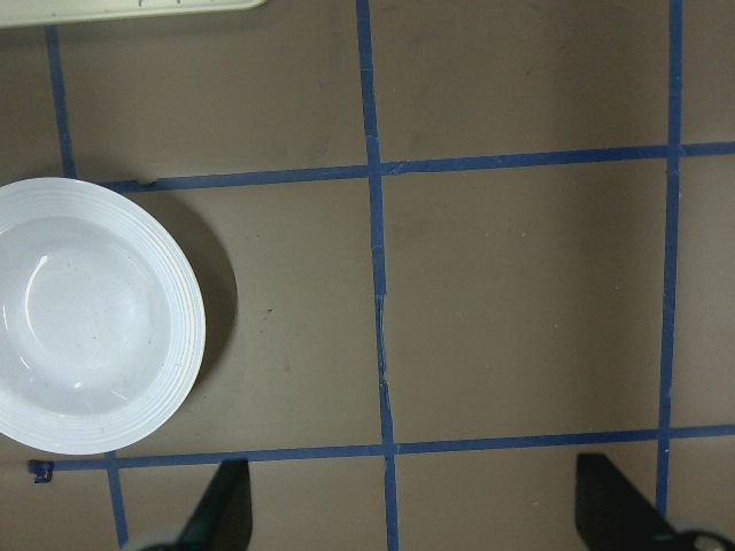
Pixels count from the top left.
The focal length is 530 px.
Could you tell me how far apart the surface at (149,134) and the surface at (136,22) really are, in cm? Roughly 8.5 cm in a straight line.
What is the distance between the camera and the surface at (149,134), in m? It's 0.426 m away.
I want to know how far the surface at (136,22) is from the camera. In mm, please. 412 mm, roughly.
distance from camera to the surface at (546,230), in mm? 436 mm, roughly.
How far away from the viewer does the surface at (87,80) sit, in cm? 42.0 cm, roughly.
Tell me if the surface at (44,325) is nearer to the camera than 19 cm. No
